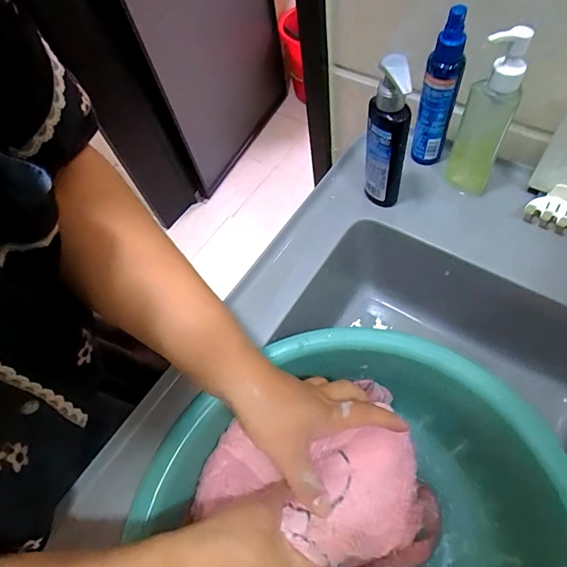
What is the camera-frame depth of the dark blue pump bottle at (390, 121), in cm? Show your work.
Opposite edges: (394, 53), (383, 206)
Physical size across the line of sight: about 15.3 cm
Size in pixels = sqrt((394 - 383)^2 + (206 - 53)^2) = 153 px
Focal length: about 390 px
Depth = focal length * physical size / size in pixels = 390 * 15.3 / 153 = 39.0 cm
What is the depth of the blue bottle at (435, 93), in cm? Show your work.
Opposite edges: (460, 4), (421, 165)
Physical size across the line of sight: about 17.4 cm
Size in pixels = sqrt((460 - 421)^2 + (165 - 4)^2) = 166 px
Depth = focal length * physical size / size in pixels = 390 * 17.4 / 166 = 40.9 cm
